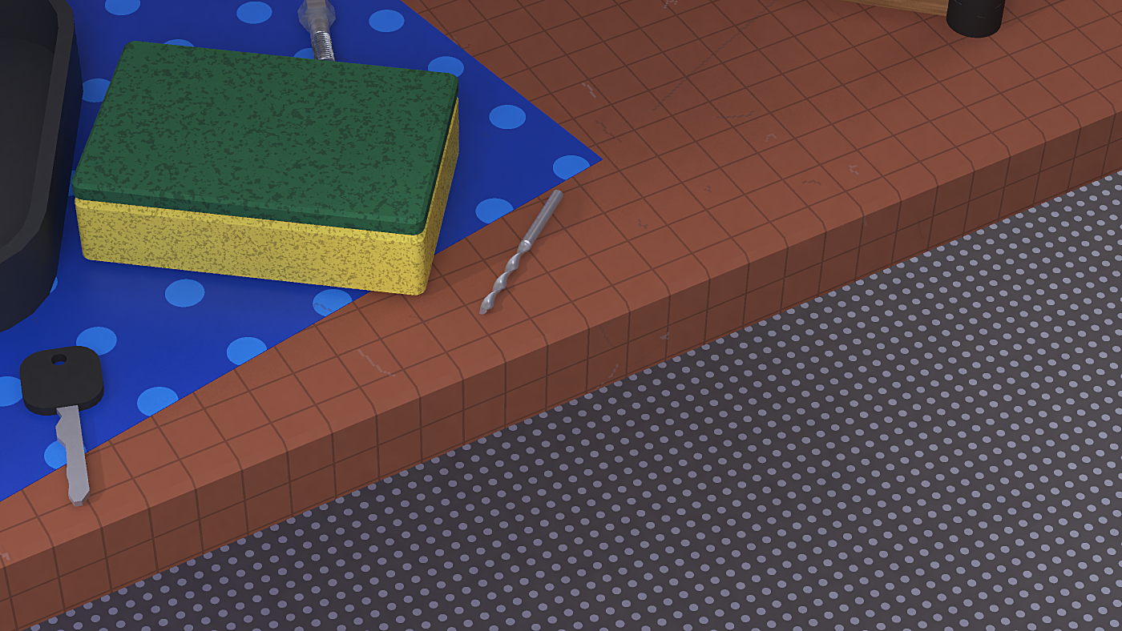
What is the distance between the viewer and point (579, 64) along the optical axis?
2.549ft

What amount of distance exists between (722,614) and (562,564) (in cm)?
9.8

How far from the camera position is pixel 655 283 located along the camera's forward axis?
0.714 meters

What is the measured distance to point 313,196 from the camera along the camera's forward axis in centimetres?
69.2

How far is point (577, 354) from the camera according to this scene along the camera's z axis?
2.325 ft

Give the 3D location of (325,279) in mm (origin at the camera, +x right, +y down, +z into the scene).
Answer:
(-63, -9, 706)

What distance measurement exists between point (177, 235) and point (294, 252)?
0.031 meters

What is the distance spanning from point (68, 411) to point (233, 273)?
6.3 cm

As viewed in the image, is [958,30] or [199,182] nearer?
[199,182]

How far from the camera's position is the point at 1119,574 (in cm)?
153.4

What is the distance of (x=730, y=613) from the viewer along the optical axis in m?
1.508

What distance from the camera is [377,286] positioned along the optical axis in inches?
27.75

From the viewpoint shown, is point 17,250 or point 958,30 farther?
point 958,30

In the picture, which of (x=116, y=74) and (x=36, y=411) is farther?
(x=116, y=74)

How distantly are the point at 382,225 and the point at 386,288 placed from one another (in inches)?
0.91

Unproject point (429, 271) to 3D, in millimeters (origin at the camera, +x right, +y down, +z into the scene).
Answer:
(-35, -12, 711)

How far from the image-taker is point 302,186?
0.695 m
